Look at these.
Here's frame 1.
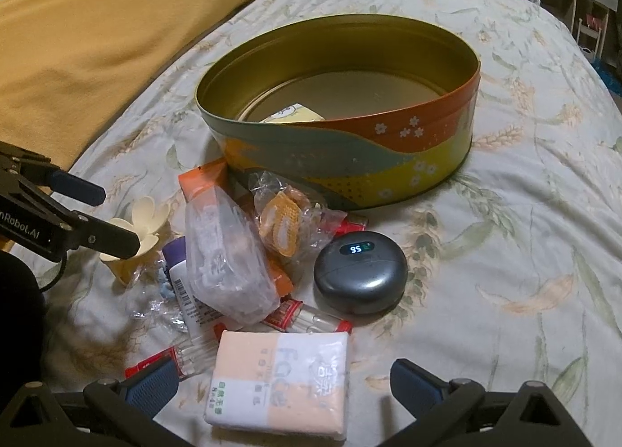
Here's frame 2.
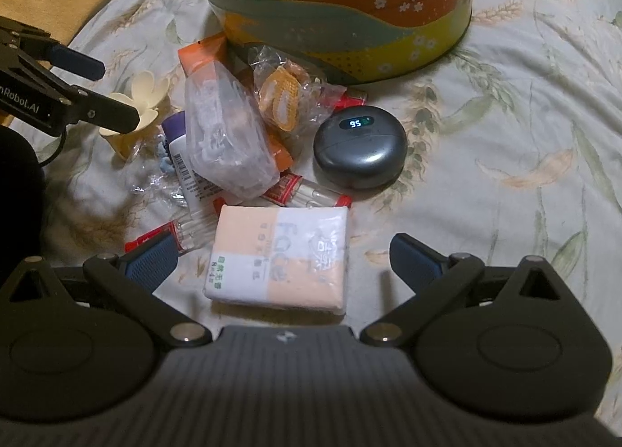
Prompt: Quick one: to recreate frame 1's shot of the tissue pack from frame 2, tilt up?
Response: yes

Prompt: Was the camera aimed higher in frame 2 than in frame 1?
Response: no

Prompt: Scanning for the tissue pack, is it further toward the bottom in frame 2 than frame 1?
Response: no

